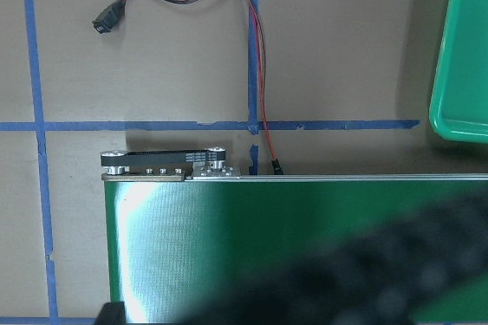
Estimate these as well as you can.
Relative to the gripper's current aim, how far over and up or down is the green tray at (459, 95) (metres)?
right: 0.26 / up: 0.10
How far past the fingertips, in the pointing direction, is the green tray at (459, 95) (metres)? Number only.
0.30
